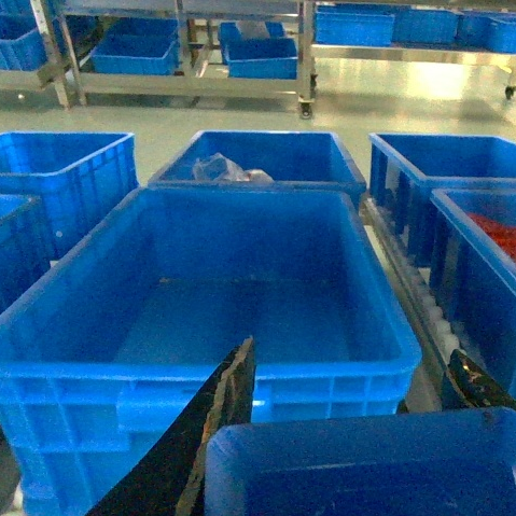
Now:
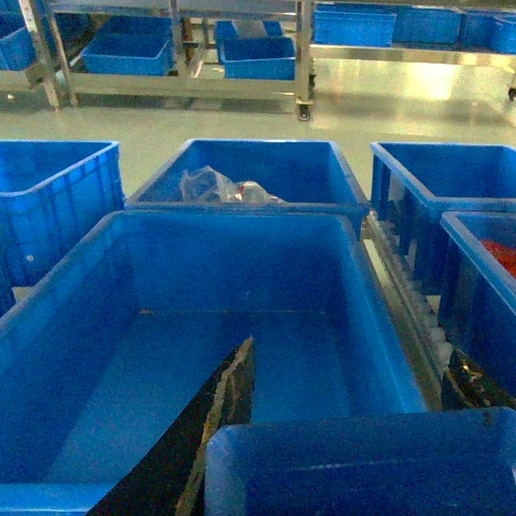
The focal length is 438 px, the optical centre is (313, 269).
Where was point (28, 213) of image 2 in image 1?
[58, 193]
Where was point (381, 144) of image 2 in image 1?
[379, 135]
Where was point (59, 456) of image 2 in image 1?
hidden
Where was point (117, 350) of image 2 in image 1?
[142, 311]
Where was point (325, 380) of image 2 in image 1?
[327, 334]
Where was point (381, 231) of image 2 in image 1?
[379, 215]
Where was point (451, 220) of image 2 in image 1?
[441, 196]
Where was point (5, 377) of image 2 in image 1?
[63, 310]
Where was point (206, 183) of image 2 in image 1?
[216, 170]
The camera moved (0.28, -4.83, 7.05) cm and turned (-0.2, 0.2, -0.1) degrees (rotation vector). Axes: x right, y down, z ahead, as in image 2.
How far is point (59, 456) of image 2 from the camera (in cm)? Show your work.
Same point in image 1: hidden, so can't triangulate
Estimated depth ≈ 42.5 cm
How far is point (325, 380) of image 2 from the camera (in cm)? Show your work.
Same point in image 1: (327, 334)
Lens distortion: small
Without the rotation = (327, 334) rotated by (0.2, -0.2, 0.1) degrees = (325, 332)
Parallax in y = 332 - 380 = -48 px
Pixels from centre = 332 - 269 = 63 px
Depth = (focal length * move down - pixels from centre * move ahead) / parallax = (438 * (-4.83) - 63 * 7.05) / (-48) = (-2115.54 - 444.15) / (-48) = -2559.69 / (-48) = 53.3 cm
